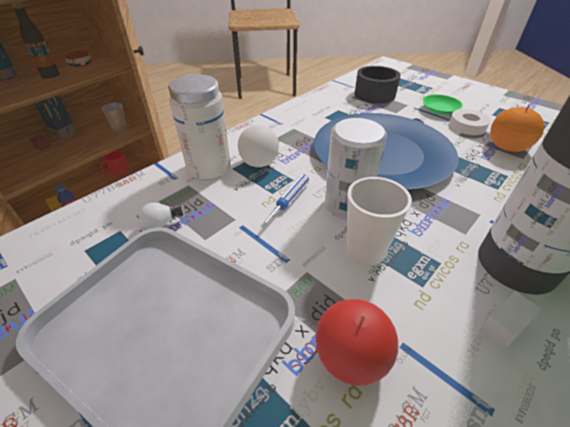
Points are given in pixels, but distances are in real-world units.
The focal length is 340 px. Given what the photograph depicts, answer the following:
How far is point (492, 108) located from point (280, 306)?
0.649 meters

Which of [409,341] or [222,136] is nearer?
[409,341]

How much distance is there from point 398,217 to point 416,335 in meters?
0.122

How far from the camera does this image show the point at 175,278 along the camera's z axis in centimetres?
39.0

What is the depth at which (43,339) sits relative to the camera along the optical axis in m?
0.337

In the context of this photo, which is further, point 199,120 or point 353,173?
point 199,120

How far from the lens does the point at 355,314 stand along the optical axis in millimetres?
286

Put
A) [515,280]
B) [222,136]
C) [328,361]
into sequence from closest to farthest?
[328,361]
[515,280]
[222,136]

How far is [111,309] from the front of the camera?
36.2 centimetres

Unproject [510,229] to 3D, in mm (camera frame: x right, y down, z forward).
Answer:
(238, 16, 356)

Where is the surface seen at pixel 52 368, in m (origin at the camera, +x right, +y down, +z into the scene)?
(-0.218, 0.146, 0.316)

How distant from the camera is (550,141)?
0.302 m

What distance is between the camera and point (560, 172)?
11.59 inches

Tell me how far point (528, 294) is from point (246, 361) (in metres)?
0.319

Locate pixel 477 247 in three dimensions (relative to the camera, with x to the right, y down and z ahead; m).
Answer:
(0.245, 0.044, 0.428)

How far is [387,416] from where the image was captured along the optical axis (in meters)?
0.289

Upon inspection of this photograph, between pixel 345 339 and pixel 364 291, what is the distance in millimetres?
115

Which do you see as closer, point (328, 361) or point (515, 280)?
point (328, 361)

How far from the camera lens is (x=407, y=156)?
572 millimetres

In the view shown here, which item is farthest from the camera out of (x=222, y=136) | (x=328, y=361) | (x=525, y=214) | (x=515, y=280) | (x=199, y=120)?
(x=222, y=136)

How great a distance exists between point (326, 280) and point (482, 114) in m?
0.500

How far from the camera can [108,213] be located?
47.5 centimetres

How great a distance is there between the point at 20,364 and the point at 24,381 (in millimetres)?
20
